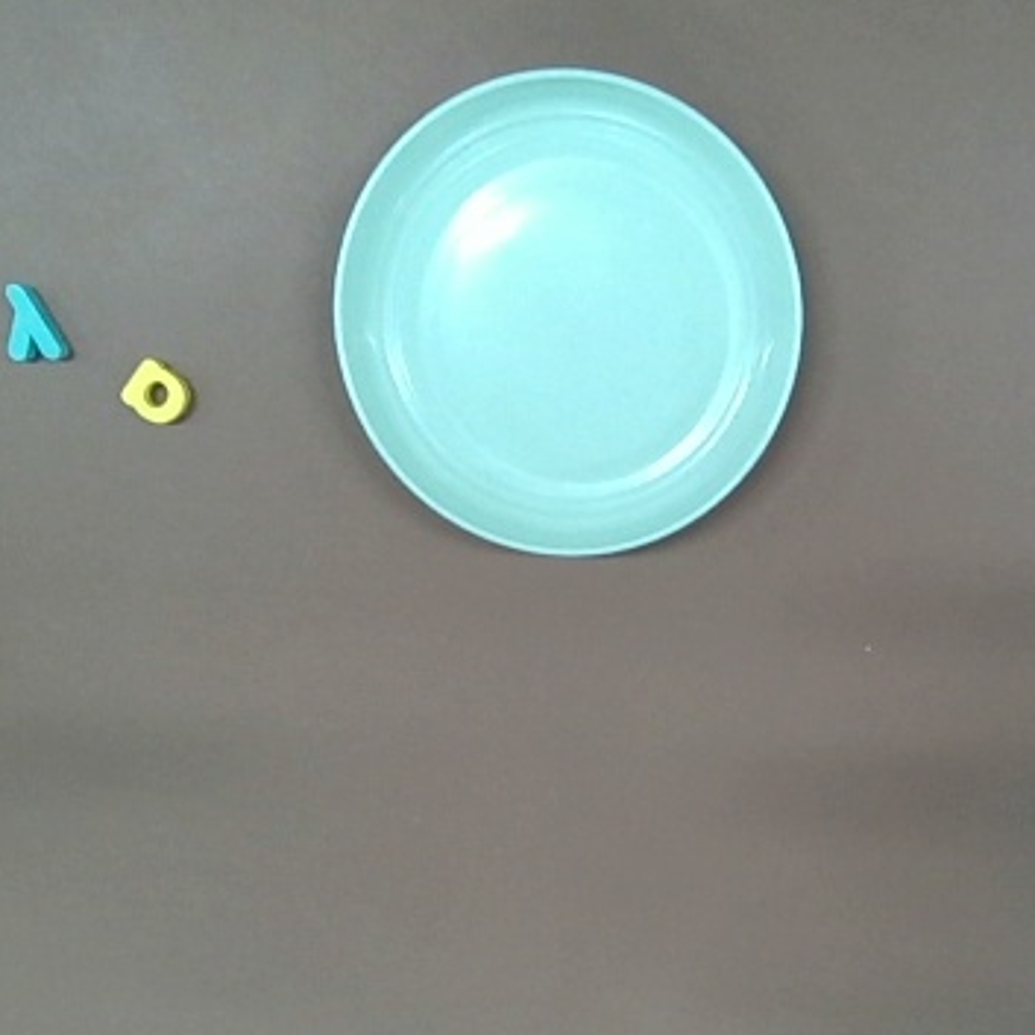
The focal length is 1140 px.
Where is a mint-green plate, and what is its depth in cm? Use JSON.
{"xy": [570, 315], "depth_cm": 50.0}
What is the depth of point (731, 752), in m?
0.57
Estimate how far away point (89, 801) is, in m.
0.58
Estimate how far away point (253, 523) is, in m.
0.53
